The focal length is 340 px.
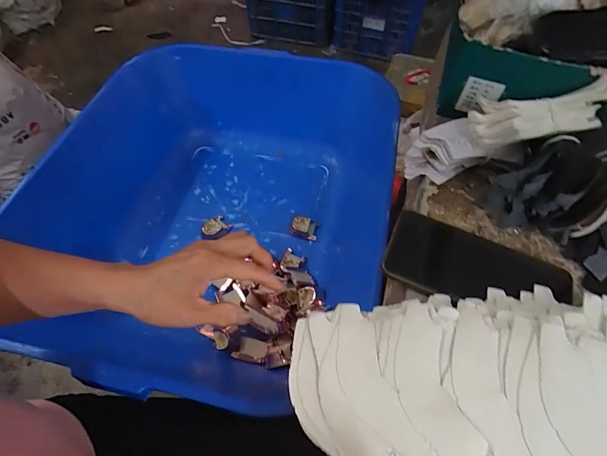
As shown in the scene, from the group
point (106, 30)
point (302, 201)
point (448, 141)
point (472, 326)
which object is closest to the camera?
point (472, 326)

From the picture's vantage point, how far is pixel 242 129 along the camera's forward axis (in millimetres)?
745

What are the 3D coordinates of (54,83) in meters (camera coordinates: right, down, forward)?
(-1.085, -0.628, 1.511)

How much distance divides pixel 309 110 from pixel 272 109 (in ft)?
0.258

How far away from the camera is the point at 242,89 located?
69.2cm

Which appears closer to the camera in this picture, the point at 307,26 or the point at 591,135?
the point at 591,135

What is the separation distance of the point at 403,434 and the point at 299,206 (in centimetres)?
48.3

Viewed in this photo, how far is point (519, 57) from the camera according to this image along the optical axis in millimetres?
362

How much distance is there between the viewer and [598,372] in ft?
0.767

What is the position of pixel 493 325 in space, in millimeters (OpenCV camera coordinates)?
(144, 74, 260)

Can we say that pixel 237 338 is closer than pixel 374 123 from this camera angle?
Yes

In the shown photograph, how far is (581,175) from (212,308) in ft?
1.145

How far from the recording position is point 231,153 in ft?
2.458

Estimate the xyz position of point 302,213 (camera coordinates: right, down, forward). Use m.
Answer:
(-0.003, -0.029, 0.667)

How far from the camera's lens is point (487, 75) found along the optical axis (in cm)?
38.7

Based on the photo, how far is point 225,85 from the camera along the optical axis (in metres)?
0.691

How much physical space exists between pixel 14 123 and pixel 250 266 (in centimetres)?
118.6

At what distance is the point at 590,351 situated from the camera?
0.787 feet

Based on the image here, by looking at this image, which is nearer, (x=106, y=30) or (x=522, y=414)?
(x=522, y=414)

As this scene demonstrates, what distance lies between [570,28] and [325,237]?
1.407ft

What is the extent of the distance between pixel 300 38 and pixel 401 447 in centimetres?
198.8

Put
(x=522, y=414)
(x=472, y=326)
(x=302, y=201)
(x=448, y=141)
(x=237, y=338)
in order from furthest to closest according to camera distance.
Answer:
(x=302, y=201), (x=237, y=338), (x=448, y=141), (x=472, y=326), (x=522, y=414)

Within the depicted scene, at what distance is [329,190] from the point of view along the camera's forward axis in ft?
2.307
